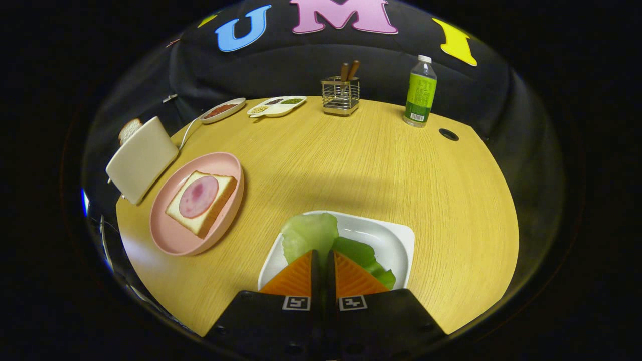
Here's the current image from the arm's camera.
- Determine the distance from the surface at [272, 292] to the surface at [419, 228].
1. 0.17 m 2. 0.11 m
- 1. 0.17 m
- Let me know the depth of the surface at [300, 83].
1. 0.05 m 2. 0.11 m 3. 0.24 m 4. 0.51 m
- 4. 0.51 m
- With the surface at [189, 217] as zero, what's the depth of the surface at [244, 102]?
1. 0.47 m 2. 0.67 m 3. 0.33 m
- 3. 0.33 m
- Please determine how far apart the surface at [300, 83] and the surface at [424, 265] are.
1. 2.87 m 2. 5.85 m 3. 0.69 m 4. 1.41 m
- 3. 0.69 m
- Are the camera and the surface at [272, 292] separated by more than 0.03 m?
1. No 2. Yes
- 2. Yes
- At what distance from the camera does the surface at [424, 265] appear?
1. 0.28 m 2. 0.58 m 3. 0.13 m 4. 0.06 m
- 3. 0.13 m
